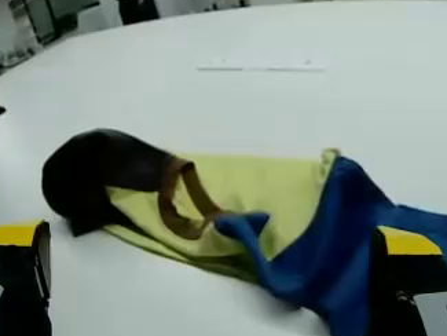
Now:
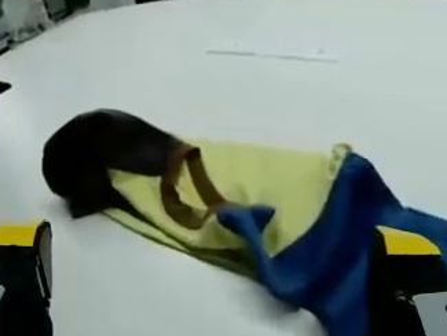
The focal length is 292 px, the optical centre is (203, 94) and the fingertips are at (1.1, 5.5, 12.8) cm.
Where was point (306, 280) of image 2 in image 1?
[302, 281]
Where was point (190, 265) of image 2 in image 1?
[191, 274]
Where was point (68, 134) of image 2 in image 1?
[65, 154]
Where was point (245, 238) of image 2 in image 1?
[243, 244]
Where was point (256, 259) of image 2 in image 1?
[255, 263]
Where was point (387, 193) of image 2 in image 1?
[377, 192]
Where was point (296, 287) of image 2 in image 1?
[294, 287]
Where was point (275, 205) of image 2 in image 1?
[270, 211]
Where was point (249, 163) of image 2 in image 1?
[244, 173]
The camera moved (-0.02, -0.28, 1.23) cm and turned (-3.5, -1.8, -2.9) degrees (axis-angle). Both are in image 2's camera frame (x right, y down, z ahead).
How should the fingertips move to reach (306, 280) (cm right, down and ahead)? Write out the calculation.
Match in image 1: (302, 281)
Lens distortion: large, but it mostly cancels out here
Corrected for the turn = (302, 281) rotated by (3.5, 1.8, 2.9) degrees = (300, 263)
Shift in y = 263 - 280 = -17 px
Pixels from centre = 263 - 94 = 169 px
Depth = (focal length * move down - pixels from centre * move ahead) / shift = (292 * (-0.28) - 169 * 1.23) / (-17) = (-81.76 - 207.87) / (-17) = -289.63 / (-17) = 17.0 cm
Right of the camera ≈ 7.4 cm
Down from the camera ≈ 13.4 cm
From the fingertips = (right, down, depth) - fingertips = (7.4, 13.4, 17.0) - (1.1, 5.5, 12.8) = (6.3, 7.9, 4.2) cm
Would the fingertips close on that exact spot? no
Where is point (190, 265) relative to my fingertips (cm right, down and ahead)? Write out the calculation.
Match in image 1: (191, 274)
Lens distortion: too large to triangulate
Depth by eye ≈ 22.4 cm
Right of the camera ≈ -1.1 cm
Down from the camera ≈ 14.9 cm
From the fingertips = (right, down, depth) - fingertips = (-1.1, 14.9, 22.4) - (1.1, 5.5, 12.8) = (-2.2, 9.4, 9.6) cm
Would the fingertips close on that exact spot? no
